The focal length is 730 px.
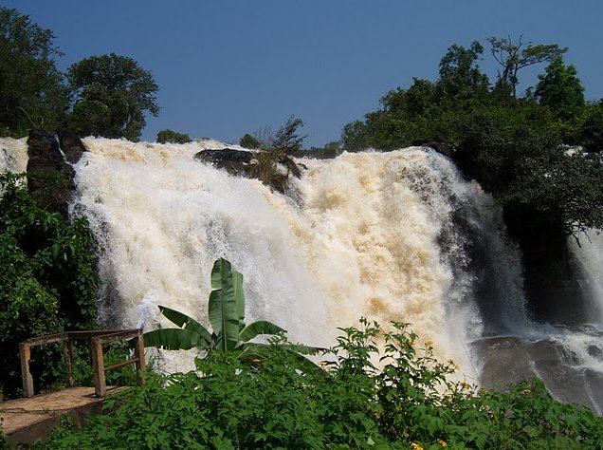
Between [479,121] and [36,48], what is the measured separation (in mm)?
25930

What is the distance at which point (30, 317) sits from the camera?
1013 cm

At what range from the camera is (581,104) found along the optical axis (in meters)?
36.3

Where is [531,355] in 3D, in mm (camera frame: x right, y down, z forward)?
(4676, 2651, 14820)

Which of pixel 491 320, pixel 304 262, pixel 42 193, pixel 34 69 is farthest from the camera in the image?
pixel 34 69

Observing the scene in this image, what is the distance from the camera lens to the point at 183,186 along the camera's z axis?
1538 cm

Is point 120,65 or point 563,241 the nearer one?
point 563,241

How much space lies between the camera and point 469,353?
15.1 meters

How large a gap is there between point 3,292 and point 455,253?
11.3 metres

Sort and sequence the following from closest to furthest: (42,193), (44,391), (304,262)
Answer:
(44,391)
(42,193)
(304,262)

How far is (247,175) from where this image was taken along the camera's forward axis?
58.8 ft

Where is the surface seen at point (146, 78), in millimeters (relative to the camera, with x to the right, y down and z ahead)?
(-9905, -9359, 46562)

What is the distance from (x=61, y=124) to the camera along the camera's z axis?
33344mm

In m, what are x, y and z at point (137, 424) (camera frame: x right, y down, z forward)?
(-1.01, 1.23, 4.48)

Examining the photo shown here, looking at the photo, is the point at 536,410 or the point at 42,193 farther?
the point at 42,193

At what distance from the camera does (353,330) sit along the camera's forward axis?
5.96 m

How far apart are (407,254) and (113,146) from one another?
7223 millimetres

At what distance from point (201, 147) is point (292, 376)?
15502 mm

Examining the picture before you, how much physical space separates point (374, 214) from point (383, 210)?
1.20 feet

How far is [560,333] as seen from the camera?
57.7 ft

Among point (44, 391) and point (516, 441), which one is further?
point (44, 391)

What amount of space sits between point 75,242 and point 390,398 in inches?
278

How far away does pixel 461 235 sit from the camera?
18672 mm
